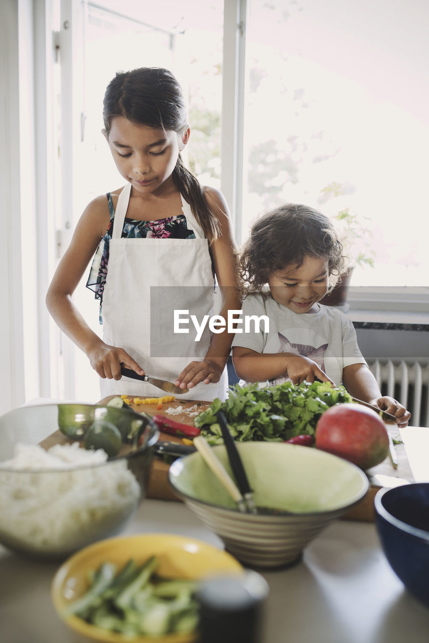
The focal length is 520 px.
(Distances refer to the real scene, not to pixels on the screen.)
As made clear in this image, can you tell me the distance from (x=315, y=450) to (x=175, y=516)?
22cm

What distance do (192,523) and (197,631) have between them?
0.35 metres

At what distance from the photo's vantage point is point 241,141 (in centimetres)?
250

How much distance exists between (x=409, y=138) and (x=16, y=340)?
2.06 meters

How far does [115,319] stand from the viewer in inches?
62.2

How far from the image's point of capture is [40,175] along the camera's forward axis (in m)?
2.50

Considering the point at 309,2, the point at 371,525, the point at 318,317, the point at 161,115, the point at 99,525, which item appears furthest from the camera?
the point at 309,2

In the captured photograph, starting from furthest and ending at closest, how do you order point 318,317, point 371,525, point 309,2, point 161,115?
point 309,2 → point 318,317 → point 161,115 → point 371,525

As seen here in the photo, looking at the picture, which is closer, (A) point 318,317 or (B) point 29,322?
(A) point 318,317

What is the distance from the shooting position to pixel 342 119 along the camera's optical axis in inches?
94.7

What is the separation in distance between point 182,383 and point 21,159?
167 cm

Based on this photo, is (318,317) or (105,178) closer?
(318,317)

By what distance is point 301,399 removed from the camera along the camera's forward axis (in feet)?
3.01

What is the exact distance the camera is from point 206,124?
253 centimetres

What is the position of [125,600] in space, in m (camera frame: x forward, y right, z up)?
(0.42, -0.07, -0.22)

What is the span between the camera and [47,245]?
8.29 ft

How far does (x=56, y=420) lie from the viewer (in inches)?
30.0

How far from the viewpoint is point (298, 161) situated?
2.47 meters

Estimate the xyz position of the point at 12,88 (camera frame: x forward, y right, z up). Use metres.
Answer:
(2.36, -0.91, 1.05)

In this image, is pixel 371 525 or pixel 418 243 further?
pixel 418 243

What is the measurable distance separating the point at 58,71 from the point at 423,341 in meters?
2.16

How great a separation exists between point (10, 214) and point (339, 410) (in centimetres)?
210

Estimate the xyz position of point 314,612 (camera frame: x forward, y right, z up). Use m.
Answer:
(0.52, 0.10, -0.29)
